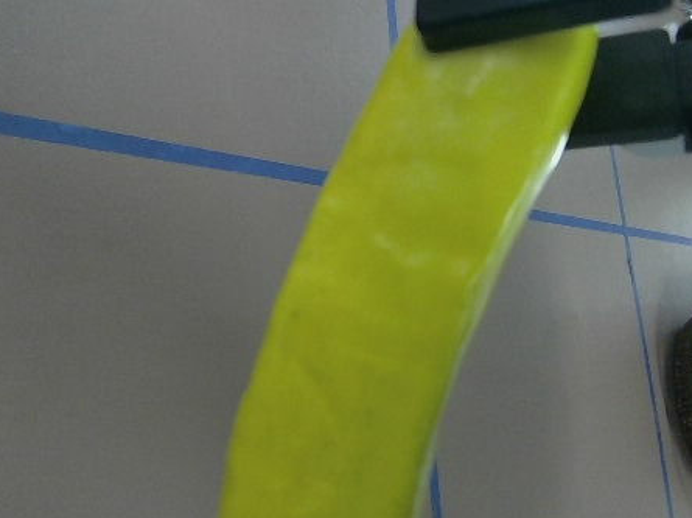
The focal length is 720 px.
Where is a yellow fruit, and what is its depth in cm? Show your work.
Pixel: (451, 153)
Edges: (305, 235), (484, 306)
Size in the image = sqrt((484 - 305)^2 + (306 - 235)^2) = 193 px
True size: about 4.0 cm
Distance from the camera = focal length * true size / size in the image = 720 * 4.0 / 193 = 14.9 cm
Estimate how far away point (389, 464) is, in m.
0.135
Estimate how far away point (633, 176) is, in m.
0.845
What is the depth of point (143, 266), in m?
0.351
